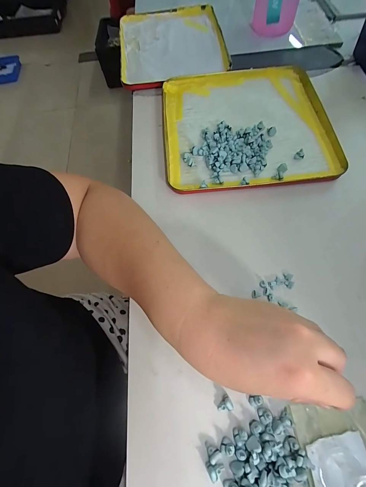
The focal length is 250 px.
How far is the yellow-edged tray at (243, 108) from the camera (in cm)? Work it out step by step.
Opposite edges: (163, 142), (332, 126)
True size ≈ 25.9 cm
Apparent size = sqrt((332 - 163)^2 + (142 - 126)^2) = 170 px
Distance = focal length * true size / apparent size = 250 * 25.9 / 170 = 38.1 cm
